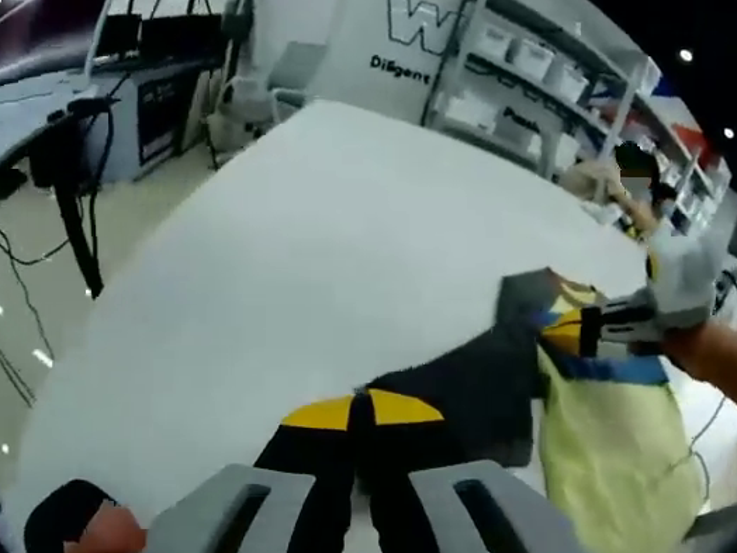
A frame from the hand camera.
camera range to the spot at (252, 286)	225mm
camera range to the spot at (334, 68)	2065mm
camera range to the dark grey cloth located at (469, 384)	188mm
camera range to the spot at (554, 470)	154mm
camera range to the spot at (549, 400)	203mm
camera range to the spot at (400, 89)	2189mm
